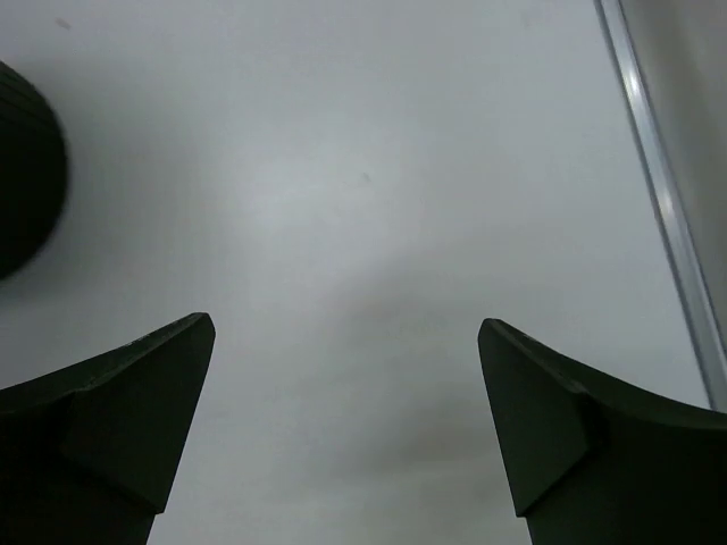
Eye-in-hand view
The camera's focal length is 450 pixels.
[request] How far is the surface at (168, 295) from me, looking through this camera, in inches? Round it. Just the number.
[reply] 13
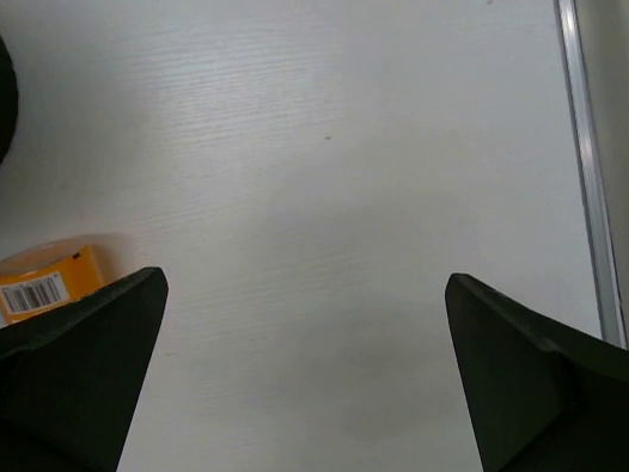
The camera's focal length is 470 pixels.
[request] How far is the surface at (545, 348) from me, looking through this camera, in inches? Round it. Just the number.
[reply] 3
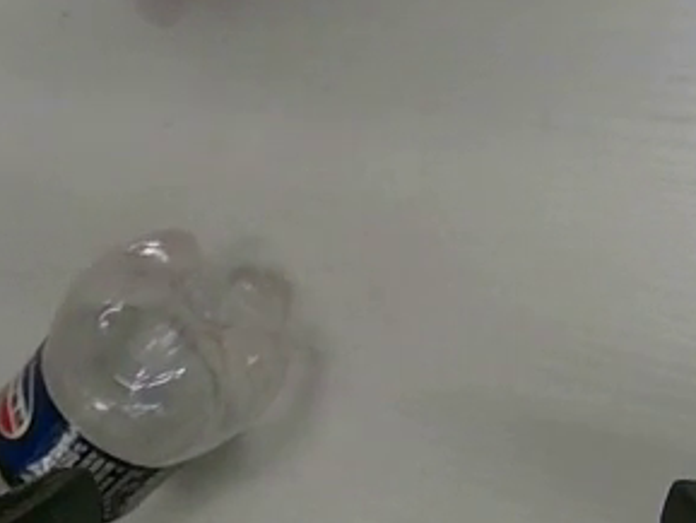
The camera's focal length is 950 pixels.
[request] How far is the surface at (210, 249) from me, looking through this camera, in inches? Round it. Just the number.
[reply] 12
